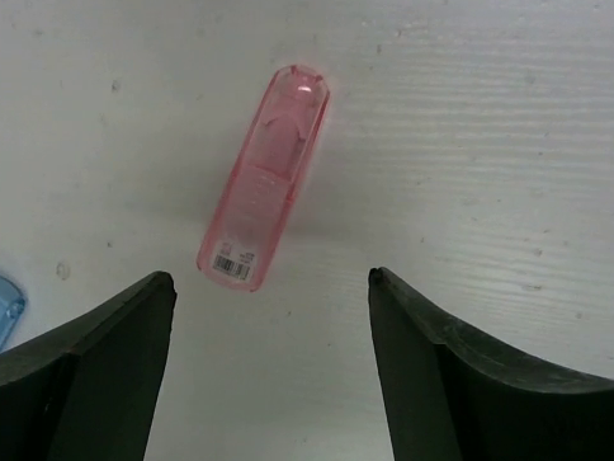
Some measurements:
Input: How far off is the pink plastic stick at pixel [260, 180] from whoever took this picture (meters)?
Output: Approx. 0.183 m.
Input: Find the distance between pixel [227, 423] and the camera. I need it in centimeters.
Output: Approx. 22.5 cm.
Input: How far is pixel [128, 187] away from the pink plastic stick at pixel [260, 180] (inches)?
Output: Approx. 2.1 in.
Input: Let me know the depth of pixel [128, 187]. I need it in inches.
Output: Approx. 7.6 in.
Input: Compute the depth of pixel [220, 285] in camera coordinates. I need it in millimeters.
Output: Approx. 202 mm.
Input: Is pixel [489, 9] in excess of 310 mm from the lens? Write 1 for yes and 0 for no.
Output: 0
